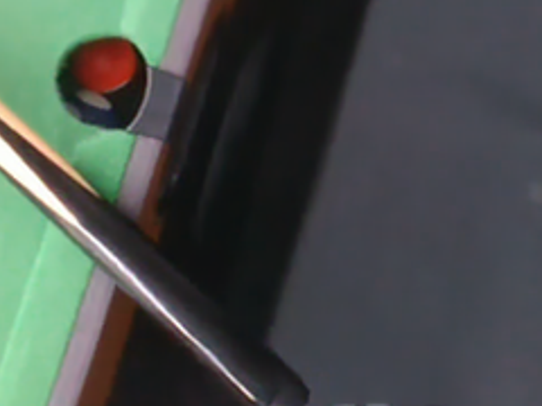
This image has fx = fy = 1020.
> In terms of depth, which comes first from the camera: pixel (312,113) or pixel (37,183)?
pixel (37,183)
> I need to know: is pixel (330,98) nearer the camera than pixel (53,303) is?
no
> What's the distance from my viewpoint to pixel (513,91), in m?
0.427 m
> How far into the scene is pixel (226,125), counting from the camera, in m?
0.428 m
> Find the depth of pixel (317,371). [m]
0.423 m
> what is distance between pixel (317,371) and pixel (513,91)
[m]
0.144 m
